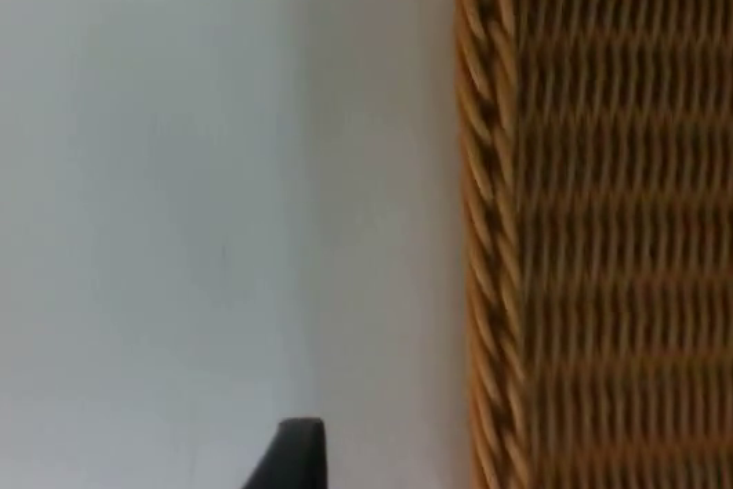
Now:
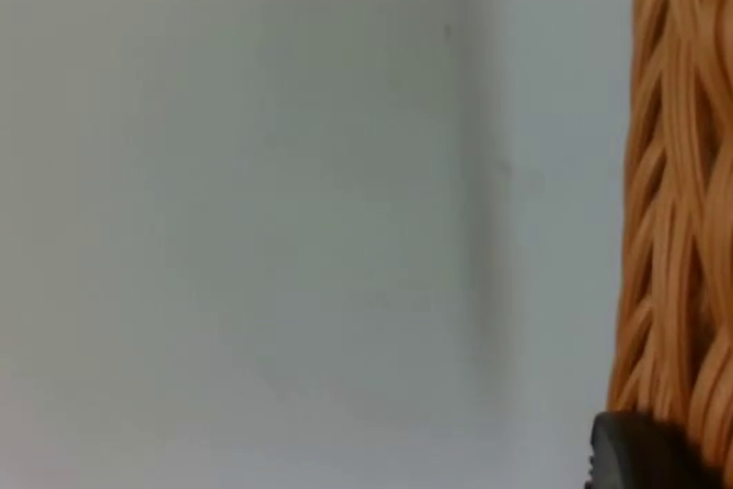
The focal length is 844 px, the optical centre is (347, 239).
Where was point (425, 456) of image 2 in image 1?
out of view
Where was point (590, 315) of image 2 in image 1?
out of view
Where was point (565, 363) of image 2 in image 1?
out of view
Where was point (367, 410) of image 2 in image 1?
out of view
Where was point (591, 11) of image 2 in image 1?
out of view
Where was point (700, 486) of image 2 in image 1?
on the gripper
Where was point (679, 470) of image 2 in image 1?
on the gripper
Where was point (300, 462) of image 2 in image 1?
out of view
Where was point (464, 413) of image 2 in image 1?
out of view
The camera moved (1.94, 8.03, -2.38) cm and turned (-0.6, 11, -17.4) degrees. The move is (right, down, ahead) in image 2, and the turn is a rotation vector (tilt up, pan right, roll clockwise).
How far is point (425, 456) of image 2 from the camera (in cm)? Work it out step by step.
In image 1: out of view, so can't triangulate
Depth by eye: about 34.3 cm
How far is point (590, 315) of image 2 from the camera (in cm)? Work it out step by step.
In image 1: out of view, so can't triangulate
Depth by eye: about 36.8 cm
